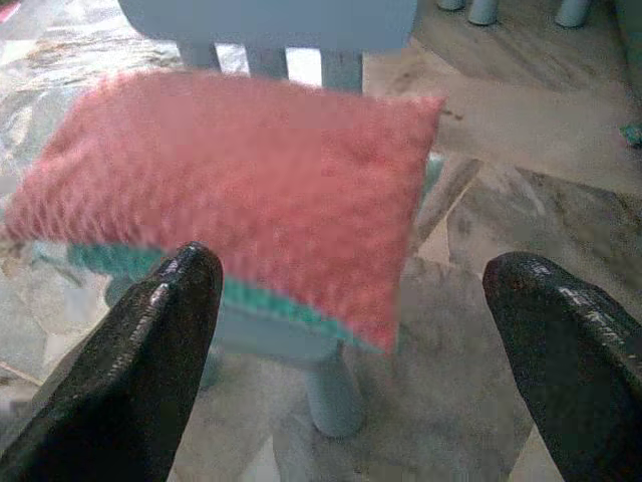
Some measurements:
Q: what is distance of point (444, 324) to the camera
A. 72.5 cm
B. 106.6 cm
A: A
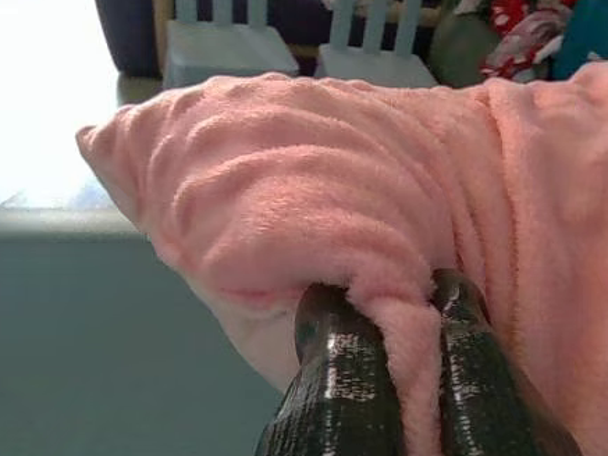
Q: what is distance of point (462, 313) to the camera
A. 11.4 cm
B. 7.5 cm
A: B
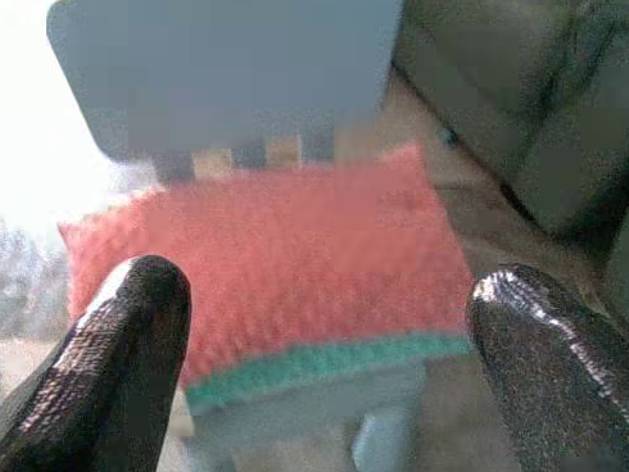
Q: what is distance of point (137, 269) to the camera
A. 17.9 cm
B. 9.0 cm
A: B
